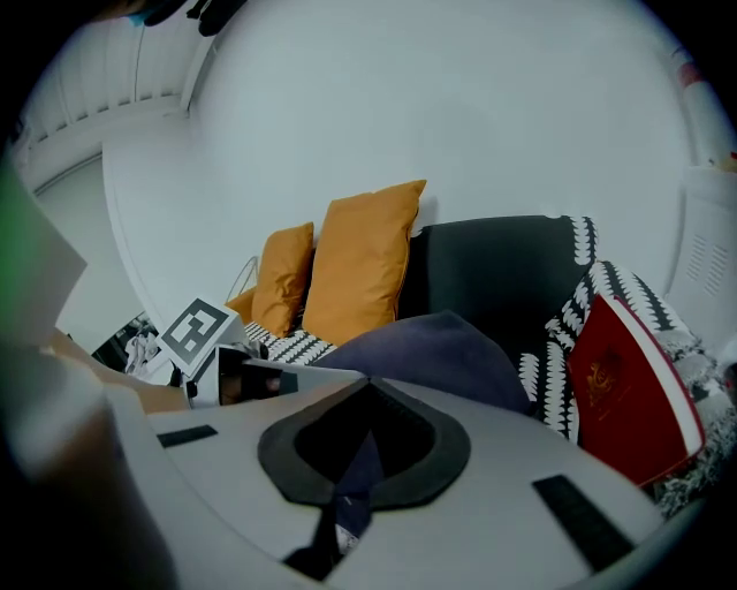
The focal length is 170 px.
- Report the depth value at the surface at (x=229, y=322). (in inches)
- Roughly 4.5 in from the viewpoint.
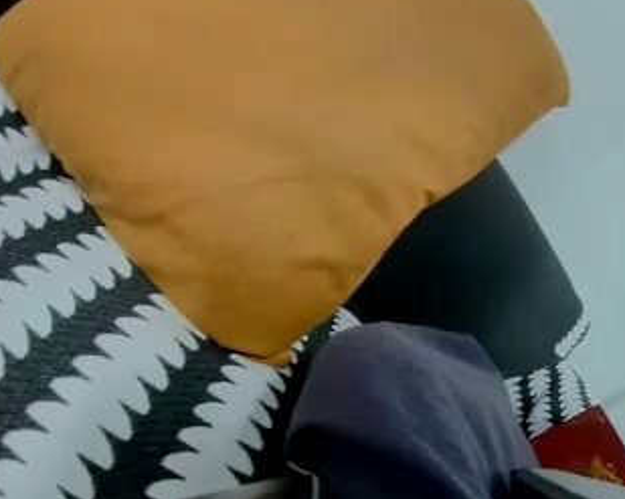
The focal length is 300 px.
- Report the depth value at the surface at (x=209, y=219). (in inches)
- Roughly 7.5 in from the viewpoint.
